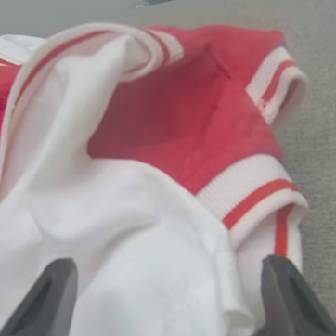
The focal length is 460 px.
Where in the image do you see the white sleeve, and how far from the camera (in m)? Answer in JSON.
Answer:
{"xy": [127, 249], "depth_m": 0.111}

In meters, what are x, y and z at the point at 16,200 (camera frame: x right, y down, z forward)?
(-0.041, 0.009, 0.122)

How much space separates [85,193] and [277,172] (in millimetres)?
51

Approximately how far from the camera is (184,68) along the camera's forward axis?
0.464 ft

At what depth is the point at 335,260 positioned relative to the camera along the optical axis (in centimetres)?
13.6

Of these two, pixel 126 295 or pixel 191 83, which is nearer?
pixel 126 295

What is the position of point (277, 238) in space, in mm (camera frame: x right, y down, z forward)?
(28, 18, 117)

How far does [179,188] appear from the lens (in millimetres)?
110

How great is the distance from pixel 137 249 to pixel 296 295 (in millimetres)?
39

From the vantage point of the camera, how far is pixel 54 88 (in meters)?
0.12

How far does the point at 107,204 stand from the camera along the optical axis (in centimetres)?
11.5

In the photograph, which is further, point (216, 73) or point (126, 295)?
point (216, 73)

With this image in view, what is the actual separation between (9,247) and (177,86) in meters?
0.07

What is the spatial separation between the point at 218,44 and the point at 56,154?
0.214 ft

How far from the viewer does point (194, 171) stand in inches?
4.93

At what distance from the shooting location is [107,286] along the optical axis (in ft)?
0.36

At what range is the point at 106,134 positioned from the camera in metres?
0.14
